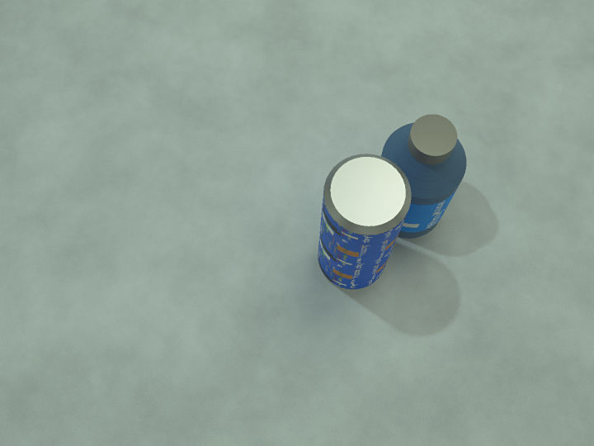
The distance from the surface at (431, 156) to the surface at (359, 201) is 6 cm.
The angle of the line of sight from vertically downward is 20 degrees.
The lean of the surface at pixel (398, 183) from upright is 89 degrees.
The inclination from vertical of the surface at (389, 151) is 35 degrees.
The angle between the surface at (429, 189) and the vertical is 35 degrees.
